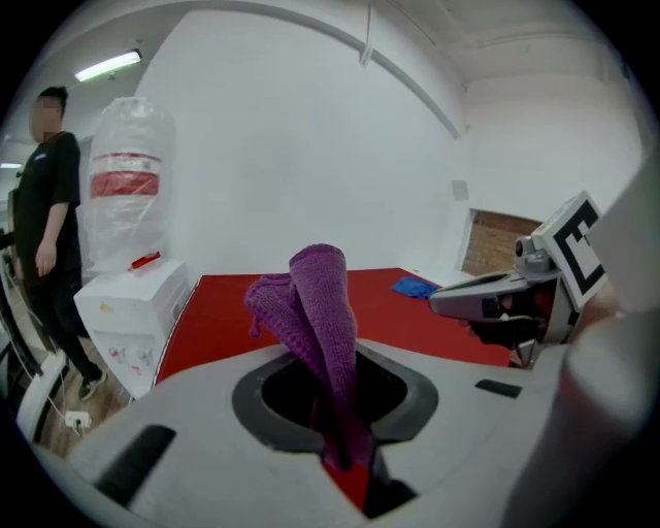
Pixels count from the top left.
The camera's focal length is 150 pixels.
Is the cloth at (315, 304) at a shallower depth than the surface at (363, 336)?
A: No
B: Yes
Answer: B
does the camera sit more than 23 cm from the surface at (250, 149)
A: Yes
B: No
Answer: A
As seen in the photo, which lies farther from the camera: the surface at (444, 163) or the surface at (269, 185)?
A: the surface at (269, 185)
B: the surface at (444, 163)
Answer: B
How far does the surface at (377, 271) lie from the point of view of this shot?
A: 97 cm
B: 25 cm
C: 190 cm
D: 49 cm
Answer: A
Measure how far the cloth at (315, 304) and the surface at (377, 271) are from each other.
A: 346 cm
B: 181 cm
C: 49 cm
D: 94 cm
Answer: D
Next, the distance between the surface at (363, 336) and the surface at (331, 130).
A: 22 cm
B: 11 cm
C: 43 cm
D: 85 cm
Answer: D
